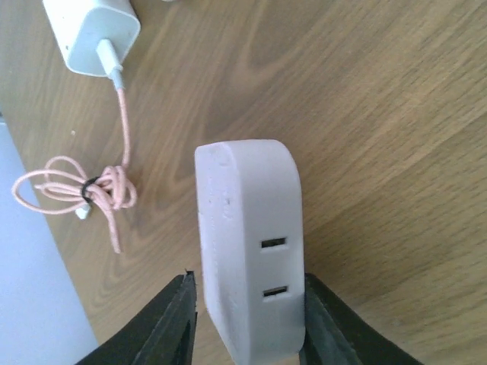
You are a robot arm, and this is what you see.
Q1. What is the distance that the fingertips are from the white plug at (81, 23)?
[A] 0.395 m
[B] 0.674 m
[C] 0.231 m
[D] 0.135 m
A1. [D]

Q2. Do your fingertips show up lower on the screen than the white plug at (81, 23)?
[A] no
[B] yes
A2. [B]

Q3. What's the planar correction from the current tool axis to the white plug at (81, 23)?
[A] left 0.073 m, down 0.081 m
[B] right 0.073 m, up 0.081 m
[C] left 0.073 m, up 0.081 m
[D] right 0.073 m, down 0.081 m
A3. [C]

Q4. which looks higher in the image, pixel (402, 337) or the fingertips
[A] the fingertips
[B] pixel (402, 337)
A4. [A]

